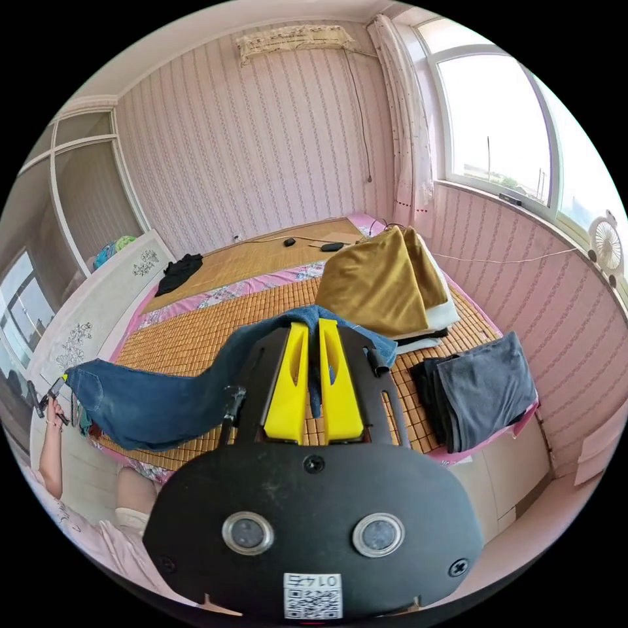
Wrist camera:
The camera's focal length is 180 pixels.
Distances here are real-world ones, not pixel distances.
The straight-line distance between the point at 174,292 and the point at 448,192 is 87.4 inches.
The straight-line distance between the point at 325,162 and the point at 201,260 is 56.3 inches.
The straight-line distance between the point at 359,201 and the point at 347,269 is 60.9 inches.
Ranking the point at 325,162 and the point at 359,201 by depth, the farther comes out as the point at 359,201.
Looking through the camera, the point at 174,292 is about 46.1 inches away.
